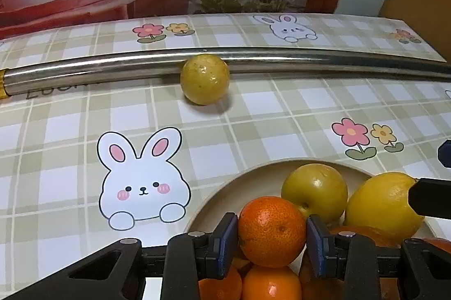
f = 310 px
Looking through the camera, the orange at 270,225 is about 6 inches away.
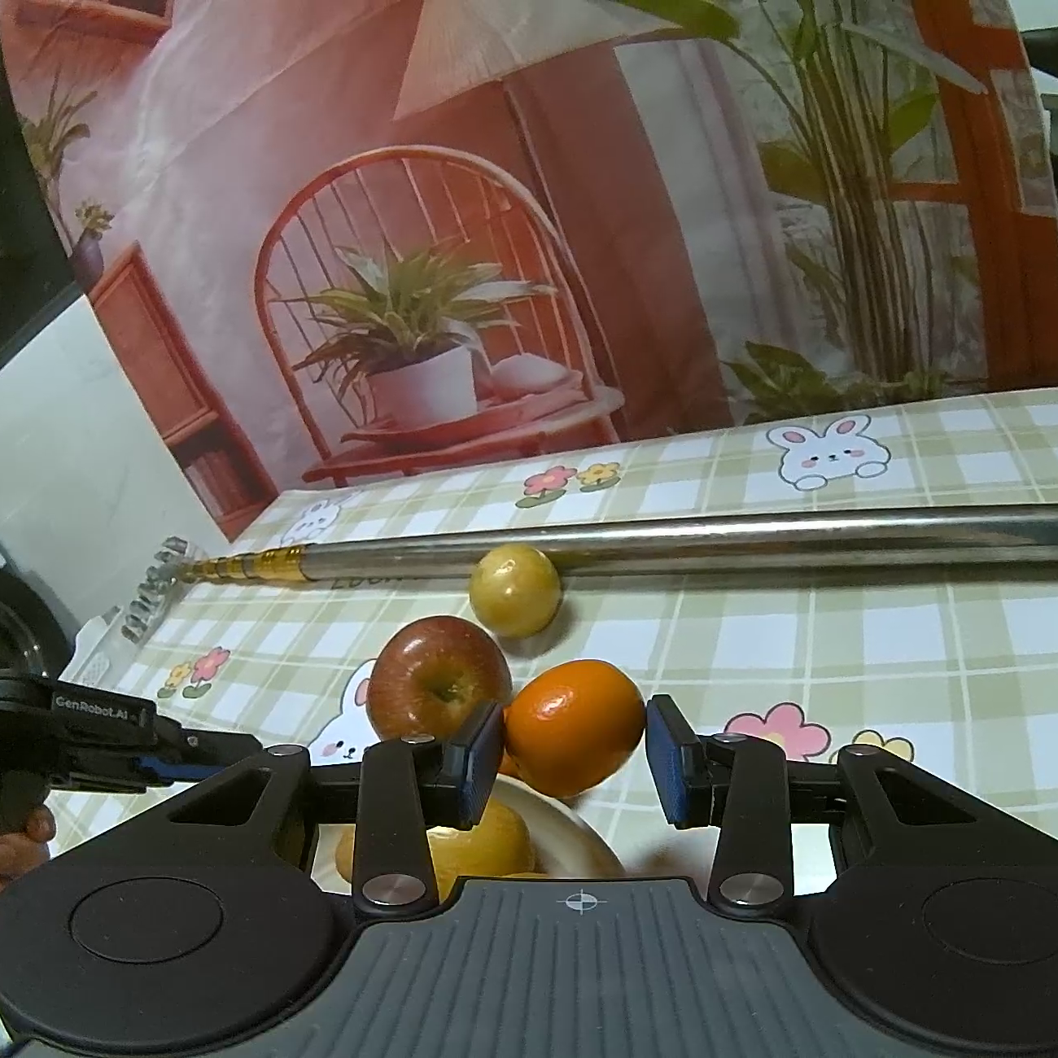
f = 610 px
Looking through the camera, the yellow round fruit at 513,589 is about 12 inches away.
